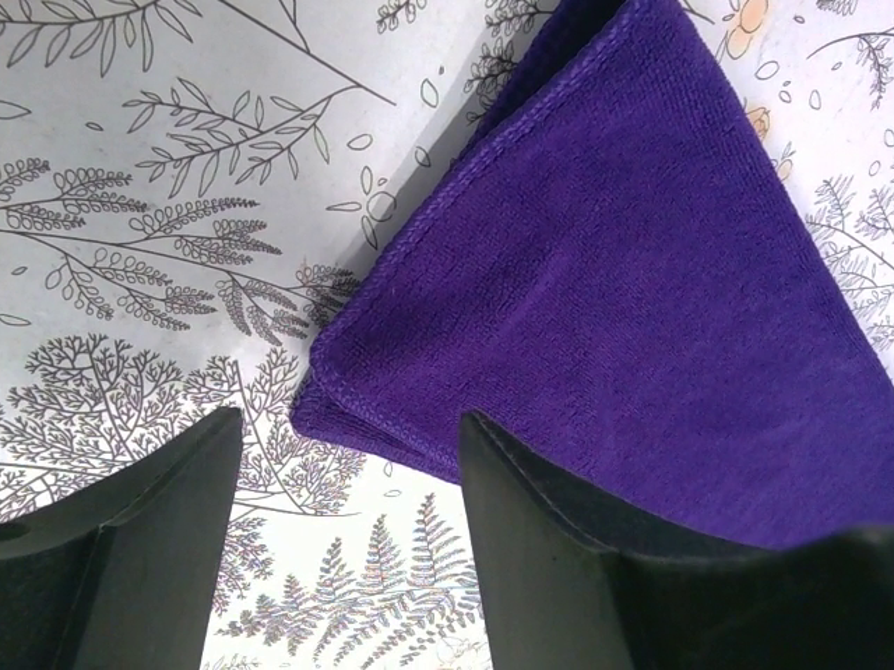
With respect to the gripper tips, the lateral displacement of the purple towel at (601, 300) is 3.2 inches to the right.
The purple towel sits 7.8 inches from the camera.
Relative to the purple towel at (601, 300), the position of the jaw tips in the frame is lower.
